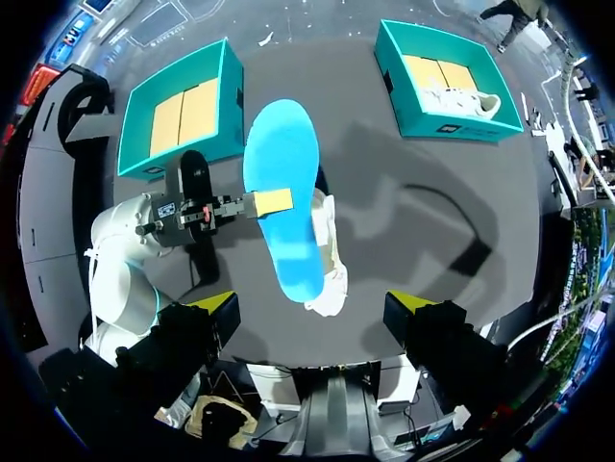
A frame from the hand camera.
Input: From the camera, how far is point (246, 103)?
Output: About 0.469 metres.
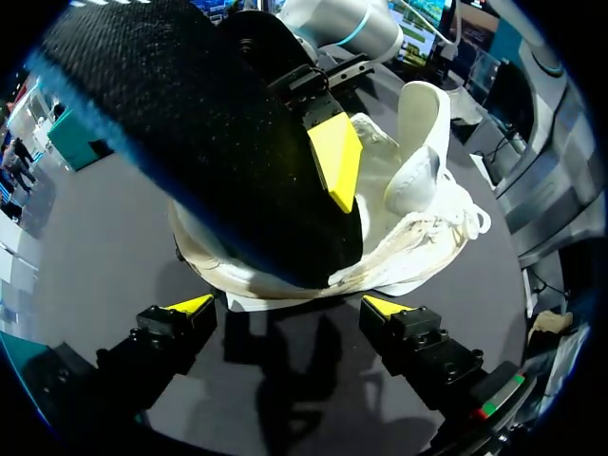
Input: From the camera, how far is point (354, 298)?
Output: About 0.173 metres.
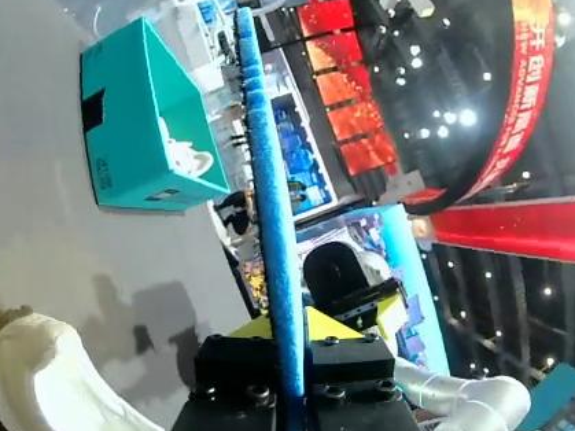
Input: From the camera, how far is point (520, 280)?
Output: About 4.196 metres.
